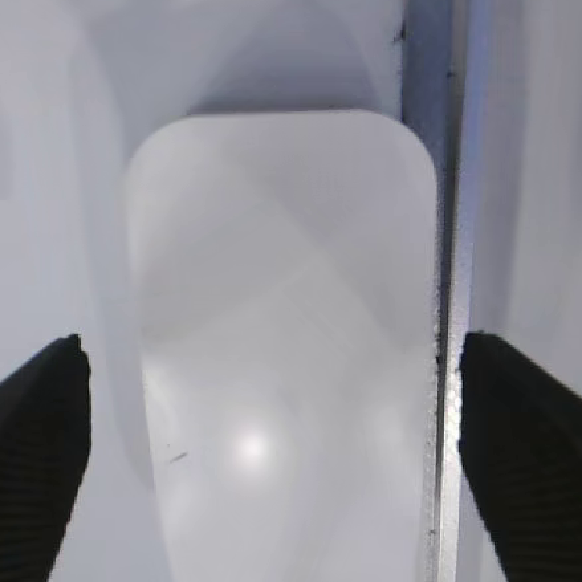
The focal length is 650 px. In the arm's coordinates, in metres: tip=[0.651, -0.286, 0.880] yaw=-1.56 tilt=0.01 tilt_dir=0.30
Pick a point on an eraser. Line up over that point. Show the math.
Eraser: pixel (277, 210)
Spot straight below the gripper: (270, 305)
Gap right in the picture ≈ 0.001 m
Gap up in the picture ≈ 0.024 m
Picture right, in the arm's axes = (cos(yaw), sin(yaw)) = (cos(-1.56), sin(-1.56)) = (0.011, -1.000)
Picture up, in the arm's axes = (-sin(yaw), cos(yaw)) = (1.000, 0.011)
Move = gap right × picture right + gap up × picture up = 0.001 × (0.011, -1.000) + 0.024 × (1.000, 0.011) = (0.024, -0.001) m
New position = tip + move = (0.651, -0.286) + (0.024, -0.001) = (0.675, -0.287) m
Distance to move = √(0.024² + (-0.001)²) = 0.024 m
Lined up already (within 0.02 m)? 0.024 ≥ 0.02, so no
